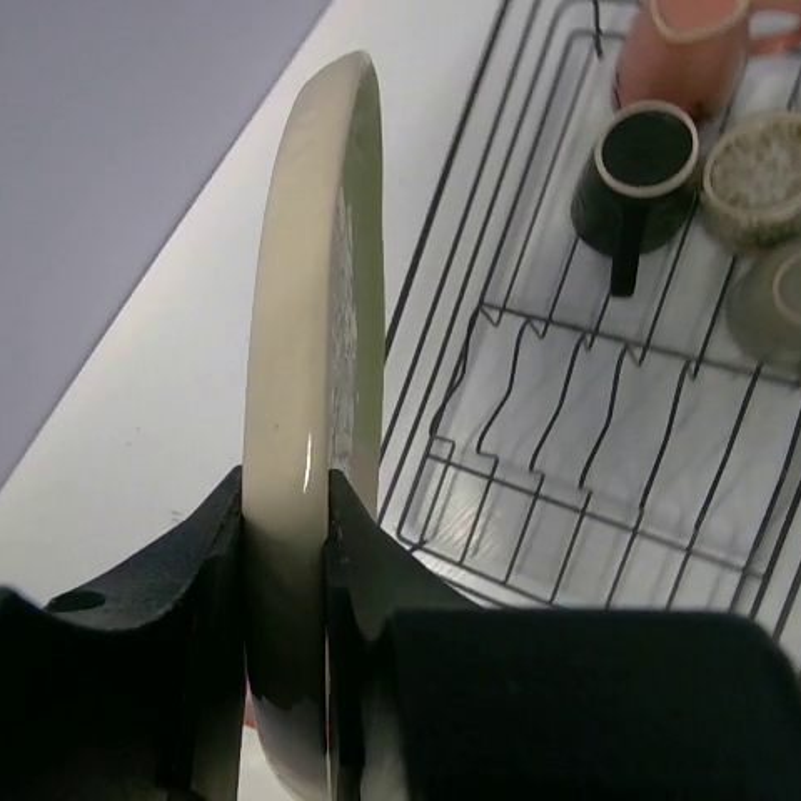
Does the dark mug seen at (636,192) measure narrower than 4cm?
[A] No [B] Yes
[A]
Compared to the speckled brown mug seen at (776,174), is the dark mug seen at (636,192) more to the left or to the right in this photo?
[A] right [B] left
[B]
So if the pink mug seen at (688,49) were to go to where the dark mug seen at (636,192) is, what's that move in the camera's left/right, up/down and forward/back?
[A] right 2.5cm, up 7.3cm, forward 0.4cm [B] right 2.5cm, down 7.3cm, forward 0.4cm [C] left 2.5cm, down 7.3cm, forward 0.4cm [D] left 2.5cm, up 7.3cm, forward 0.4cm
[C]
Toward the speckled brown mug seen at (776,174), does the pink mug seen at (688,49) need to move up or down in the image?
[A] up [B] down
[B]
